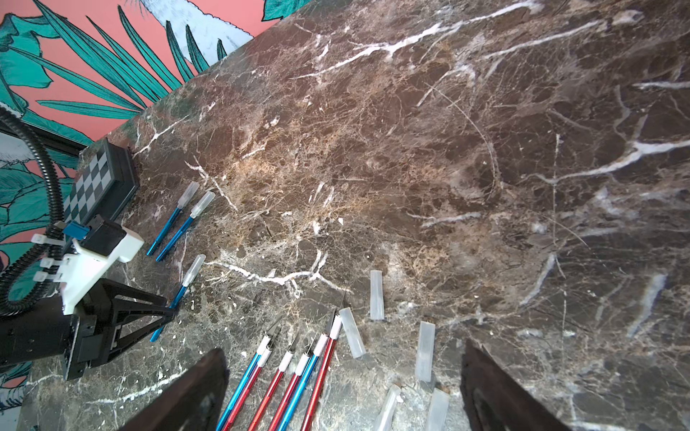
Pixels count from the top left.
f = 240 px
Prompt: Tell me the depth offset from the spot at pixel [590, 380] to the spot at pixel [409, 117]. Roughly is fine.
Response: The distance from the camera to the spot at pixel [409, 117] exceeds that to the spot at pixel [590, 380] by 9 centimeters.

Prompt: I want to know how far the spot at pixel [169, 284] is from the spot at pixel [409, 117]. Roughly is fine.
Response: The direct distance between the spot at pixel [169, 284] and the spot at pixel [409, 117] works out to 40 centimeters.

Prompt: How far is it from the spot at pixel [590, 380] over to the spot at pixel [141, 388]? Roughly is fine.
Response: The estimated distance from the spot at pixel [141, 388] to the spot at pixel [590, 380] is 50 centimeters.

Prompt: Does the spot at pixel [180, 147] appear closer to the camera than the spot at pixel [141, 388] in this picture? (yes/no)
Response: No.

Prompt: From the spot at pixel [180, 147], how far is the spot at pixel [227, 413]? Roughly is fine.
Response: From the spot at pixel [180, 147] to the spot at pixel [227, 413] it is 40 centimeters.

